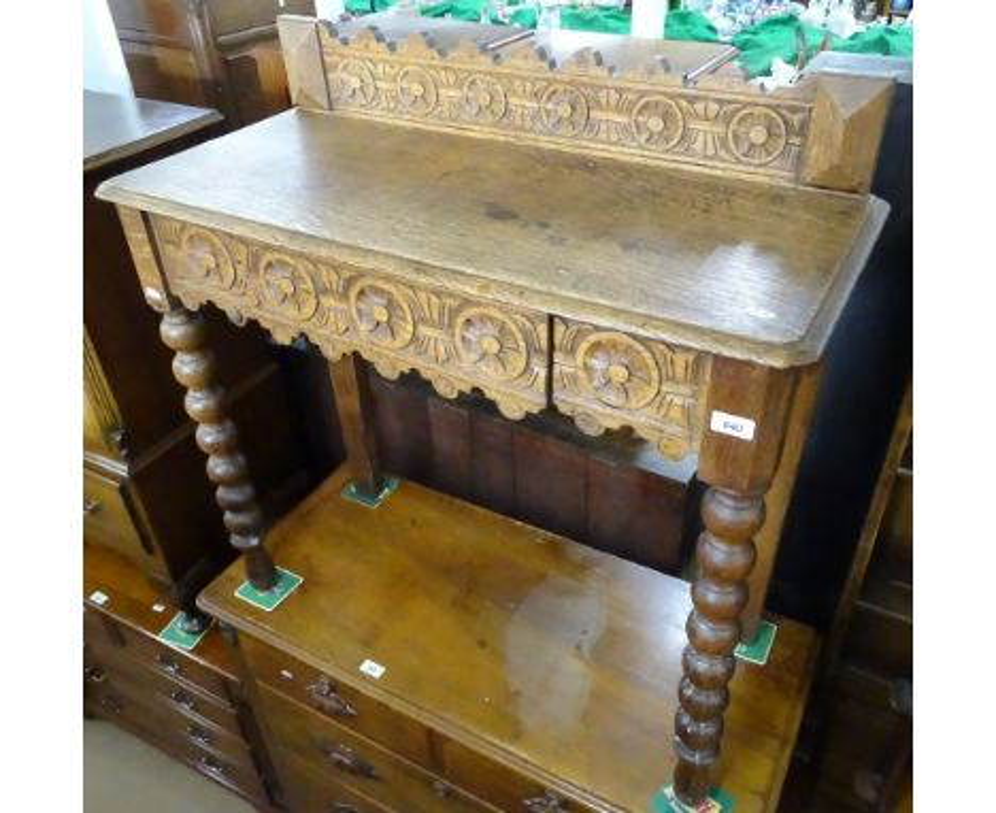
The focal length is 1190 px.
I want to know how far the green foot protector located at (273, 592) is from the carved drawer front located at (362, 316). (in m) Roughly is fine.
0.6 m
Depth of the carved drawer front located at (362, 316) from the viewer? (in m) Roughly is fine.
1.5 m
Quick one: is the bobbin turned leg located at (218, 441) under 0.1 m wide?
yes
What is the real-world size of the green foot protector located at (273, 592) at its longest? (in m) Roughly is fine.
0.1 m
